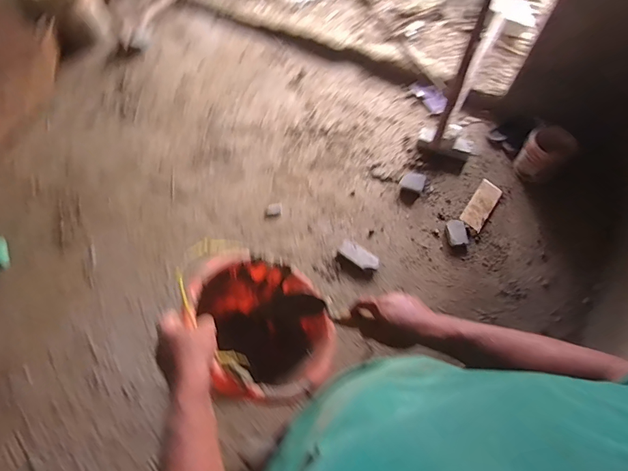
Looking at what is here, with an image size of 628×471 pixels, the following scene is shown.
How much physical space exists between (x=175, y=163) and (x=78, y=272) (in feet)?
2.083

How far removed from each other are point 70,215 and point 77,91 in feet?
2.534

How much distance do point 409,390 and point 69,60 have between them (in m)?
2.537

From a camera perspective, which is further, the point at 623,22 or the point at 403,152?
the point at 403,152

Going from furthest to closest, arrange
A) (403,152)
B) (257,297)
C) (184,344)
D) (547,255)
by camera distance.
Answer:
(403,152) → (547,255) → (257,297) → (184,344)

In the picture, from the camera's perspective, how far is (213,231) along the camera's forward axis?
1.698 m

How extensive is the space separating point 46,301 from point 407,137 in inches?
68.32

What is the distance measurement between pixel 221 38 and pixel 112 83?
0.660m

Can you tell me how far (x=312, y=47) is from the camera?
224.0 centimetres

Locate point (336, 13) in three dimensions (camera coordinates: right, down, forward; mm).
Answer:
(134, -1296, 2273)

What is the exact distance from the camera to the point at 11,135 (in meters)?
1.899

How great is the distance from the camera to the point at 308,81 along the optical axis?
2.107 metres

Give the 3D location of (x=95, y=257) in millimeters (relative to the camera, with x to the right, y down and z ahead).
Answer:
(-928, 91, 1648)

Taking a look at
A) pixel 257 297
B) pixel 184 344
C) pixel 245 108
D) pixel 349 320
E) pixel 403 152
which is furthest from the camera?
pixel 245 108

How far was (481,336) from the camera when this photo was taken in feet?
1.697

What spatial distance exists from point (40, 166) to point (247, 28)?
4.427ft

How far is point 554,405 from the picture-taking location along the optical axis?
268mm

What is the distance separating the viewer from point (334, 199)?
1.753 metres

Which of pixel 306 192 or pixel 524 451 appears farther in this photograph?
pixel 306 192

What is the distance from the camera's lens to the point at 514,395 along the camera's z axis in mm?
294

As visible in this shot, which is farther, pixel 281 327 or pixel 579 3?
pixel 579 3

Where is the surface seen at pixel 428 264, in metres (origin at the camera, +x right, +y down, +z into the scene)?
(0.467, 0.119, 1.588)

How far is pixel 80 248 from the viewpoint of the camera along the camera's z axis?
5.483 feet
